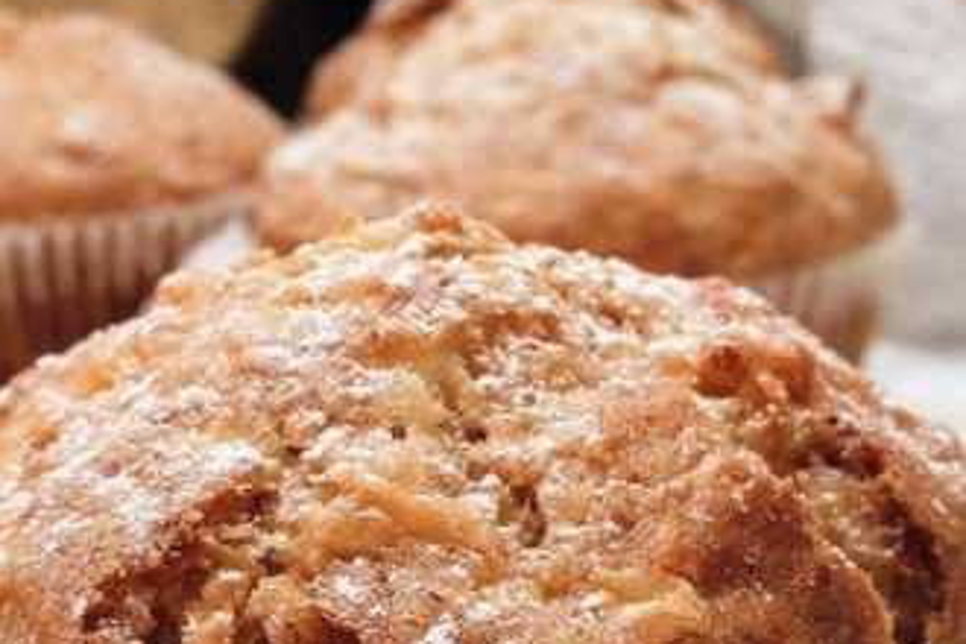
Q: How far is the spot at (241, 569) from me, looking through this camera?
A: about 30.1 cm
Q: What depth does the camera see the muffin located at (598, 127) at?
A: about 43.1 cm
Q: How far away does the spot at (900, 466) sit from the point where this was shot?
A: about 30.7 cm
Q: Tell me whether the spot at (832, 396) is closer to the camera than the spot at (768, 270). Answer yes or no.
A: yes
